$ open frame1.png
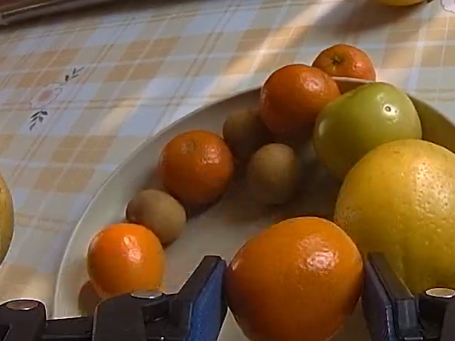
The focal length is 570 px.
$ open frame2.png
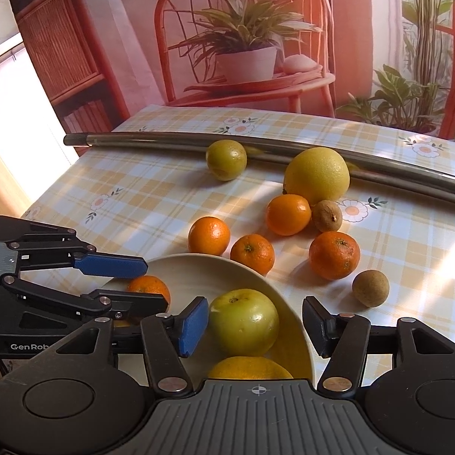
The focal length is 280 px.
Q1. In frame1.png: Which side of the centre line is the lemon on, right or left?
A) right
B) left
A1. A

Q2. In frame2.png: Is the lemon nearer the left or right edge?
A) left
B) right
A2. B

